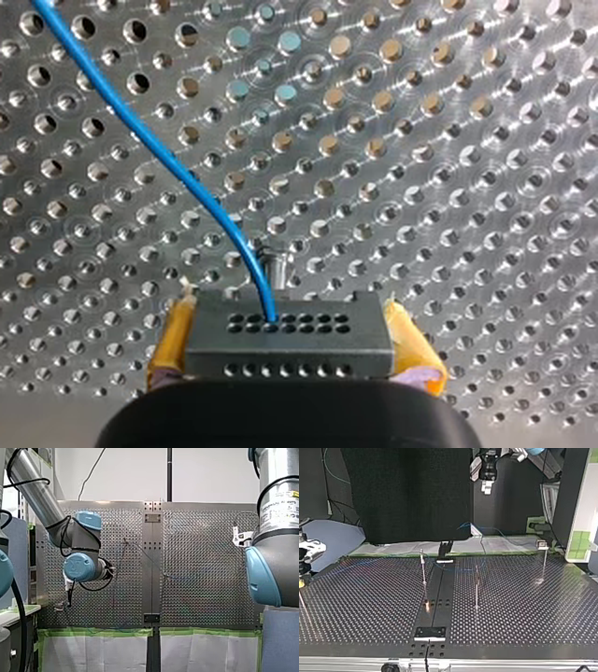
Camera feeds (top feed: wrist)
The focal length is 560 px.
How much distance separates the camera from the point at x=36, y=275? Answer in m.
Its depth is about 0.273 metres.
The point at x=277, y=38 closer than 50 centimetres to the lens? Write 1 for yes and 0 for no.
1
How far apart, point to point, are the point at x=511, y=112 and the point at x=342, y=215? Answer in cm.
~8.2 centimetres
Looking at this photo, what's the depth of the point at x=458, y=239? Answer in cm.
The depth is 26.5 centimetres.
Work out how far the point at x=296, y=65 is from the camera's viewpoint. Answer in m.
It's roughly 0.228 metres from the lens.
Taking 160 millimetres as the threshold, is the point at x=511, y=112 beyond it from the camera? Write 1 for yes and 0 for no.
1
